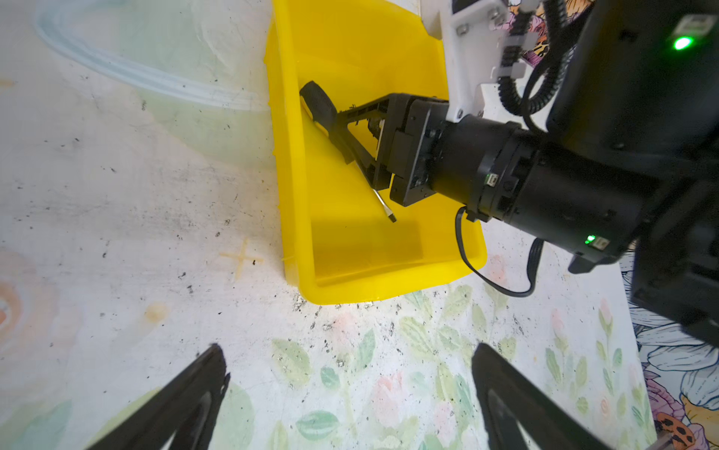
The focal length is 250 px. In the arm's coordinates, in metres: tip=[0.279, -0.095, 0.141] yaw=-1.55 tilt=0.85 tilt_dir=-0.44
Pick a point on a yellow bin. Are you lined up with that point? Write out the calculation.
Yellow bin: at (360, 45)
Going straight down, the gripper lands at: (274, 324)
Offset right in the picture ~ 0.064 m
Offset up in the picture ~ 0.266 m
Picture right, in the arm's axes = (cos(yaw), sin(yaw)) = (cos(-1.55), sin(-1.55)) = (0.021, -1.000)
Picture up, in the arm's axes = (-sin(yaw), cos(yaw)) = (1.000, 0.021)
Move = offset right * picture right + offset up * picture up = 0.064 * (0.021, -1.000) + 0.266 * (1.000, 0.021) = (0.267, -0.058) m
New position = tip + move = (0.279, -0.095) + (0.267, -0.058) = (0.546, -0.153) m
Length of the move = sqrt(0.267**2 + (-0.058)**2) = 0.273 m
Lined up (within 0.02 m)? 0.273 >= 0.02, so no
